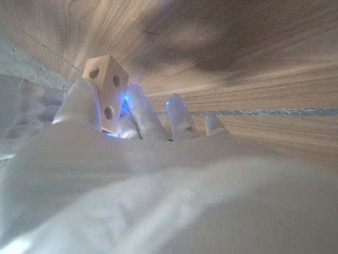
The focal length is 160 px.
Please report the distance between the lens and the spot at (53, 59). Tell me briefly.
The depth is 49.0 cm.
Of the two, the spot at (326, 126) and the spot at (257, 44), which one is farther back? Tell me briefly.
Probably the spot at (326, 126).
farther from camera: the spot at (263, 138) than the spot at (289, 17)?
Yes.
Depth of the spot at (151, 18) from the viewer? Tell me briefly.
The spot at (151, 18) sits about 18.7 cm away.
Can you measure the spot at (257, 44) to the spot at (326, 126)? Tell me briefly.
Approximately 15.5 cm.
